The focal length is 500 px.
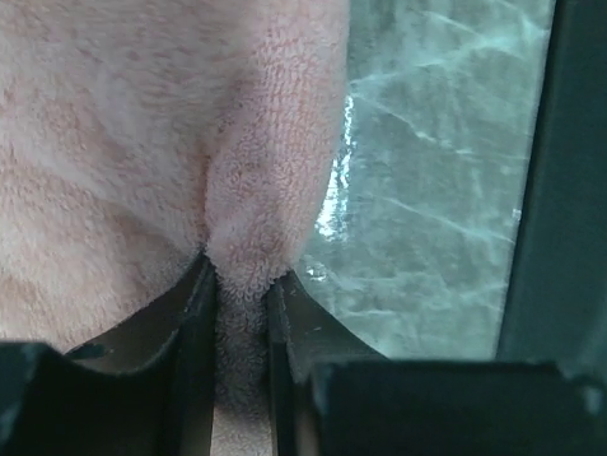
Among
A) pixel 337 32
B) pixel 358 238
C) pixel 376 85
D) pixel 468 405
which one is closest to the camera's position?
pixel 468 405

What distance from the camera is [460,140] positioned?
0.555ft

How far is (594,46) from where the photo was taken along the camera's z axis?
0.163m

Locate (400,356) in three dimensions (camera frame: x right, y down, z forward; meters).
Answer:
(0.038, 0.050, 0.201)

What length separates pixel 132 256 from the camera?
0.135m

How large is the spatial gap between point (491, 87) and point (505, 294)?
0.080 meters

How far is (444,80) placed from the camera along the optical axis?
0.160 m

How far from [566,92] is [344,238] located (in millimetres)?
88

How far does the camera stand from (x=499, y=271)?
193 mm

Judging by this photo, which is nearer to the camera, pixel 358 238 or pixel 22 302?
pixel 22 302

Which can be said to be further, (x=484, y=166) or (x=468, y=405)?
(x=484, y=166)

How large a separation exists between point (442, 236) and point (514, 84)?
0.056 metres

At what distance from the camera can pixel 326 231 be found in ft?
0.569

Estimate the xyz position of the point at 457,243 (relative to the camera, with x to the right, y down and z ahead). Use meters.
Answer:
(0.055, 0.006, 0.185)

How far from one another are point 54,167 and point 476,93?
130 mm

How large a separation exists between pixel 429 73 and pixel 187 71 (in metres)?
0.078

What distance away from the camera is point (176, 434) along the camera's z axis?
0.067 m

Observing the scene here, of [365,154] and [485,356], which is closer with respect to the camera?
[365,154]

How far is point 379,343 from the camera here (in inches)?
7.73

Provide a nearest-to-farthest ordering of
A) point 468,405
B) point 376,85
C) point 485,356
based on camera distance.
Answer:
point 468,405, point 376,85, point 485,356

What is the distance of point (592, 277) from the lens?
0.649 feet

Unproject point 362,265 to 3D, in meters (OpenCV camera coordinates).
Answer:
(0.021, 0.013, 0.181)

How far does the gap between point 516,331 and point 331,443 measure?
0.191 meters
